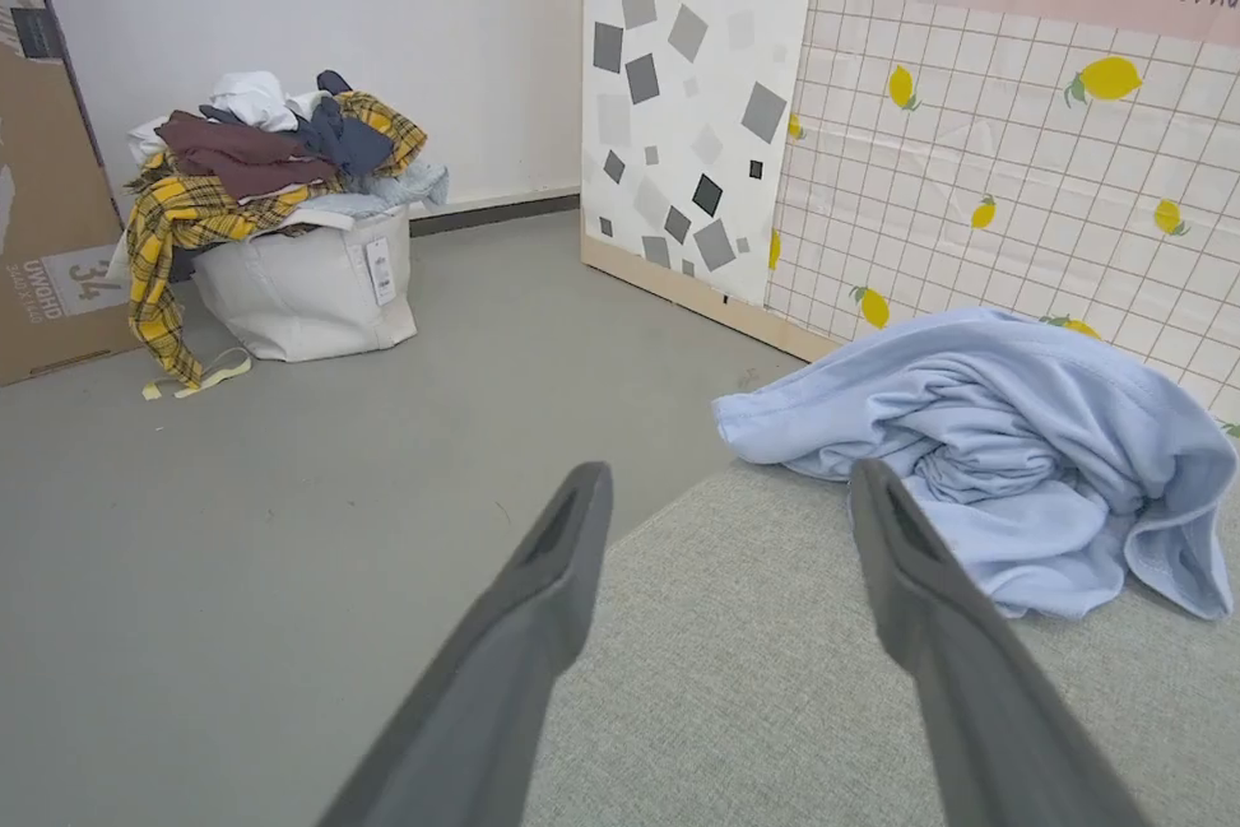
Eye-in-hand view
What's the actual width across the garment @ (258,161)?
About 0.104 metres across.
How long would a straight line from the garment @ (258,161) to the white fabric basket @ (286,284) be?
0.200 metres
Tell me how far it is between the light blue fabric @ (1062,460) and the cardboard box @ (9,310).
Roughly 1.480 metres in a straight line.
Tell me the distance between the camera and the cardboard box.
Close to 0.966 metres.
